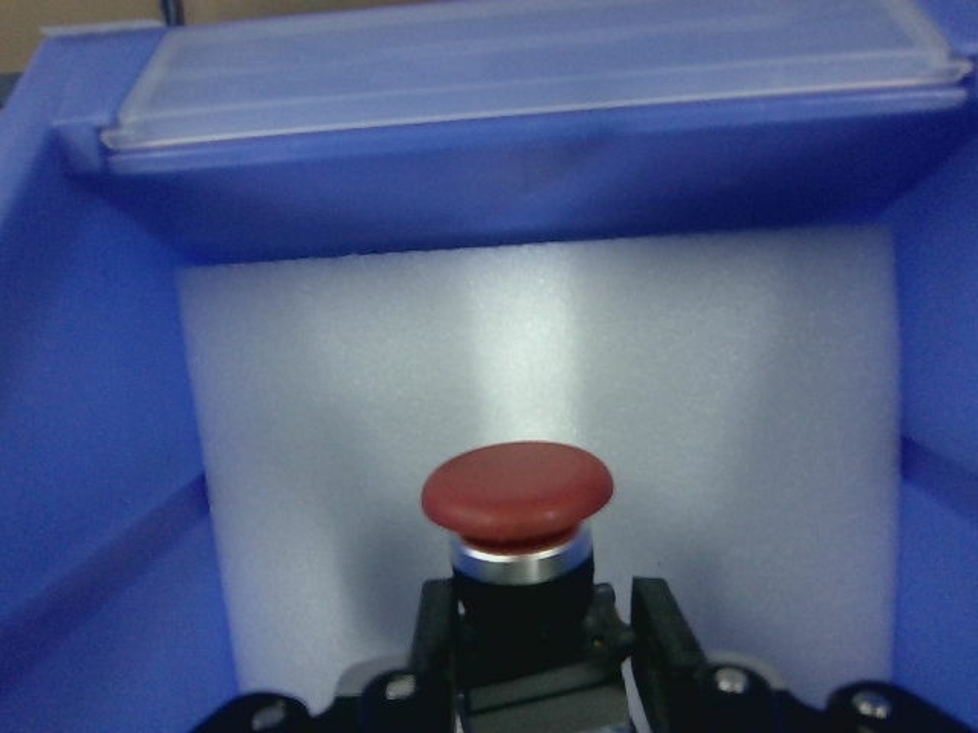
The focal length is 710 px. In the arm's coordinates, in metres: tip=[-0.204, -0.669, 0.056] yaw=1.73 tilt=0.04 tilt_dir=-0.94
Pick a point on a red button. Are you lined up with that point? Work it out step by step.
Red button: pixel (515, 487)
Going straight down, the gripper lands at: (544, 624)
Error right in the picture ≈ -0.006 m
Error up in the picture ≈ 0.034 m
Picture right, in the arm's axes = (cos(yaw), sin(yaw)) = (cos(1.73), sin(1.73)) = (-0.159, 0.987)
Picture up, in the arm's axes = (-sin(yaw), cos(yaw)) = (-0.987, -0.159)
Move = error right * picture right + error up * picture up = -0.006 * (-0.159, 0.987) + 0.034 * (-0.987, -0.159) = (-0.033, -0.011) m
Goal = tip + move = (-0.204, -0.669) + (-0.033, -0.011) = (-0.237, -0.680) m
Length of the move = sqrt((-0.033)^2 + (-0.011)^2) = 0.035 m
Lined up (within 0.02 m)? 0.035 >= 0.02, so no
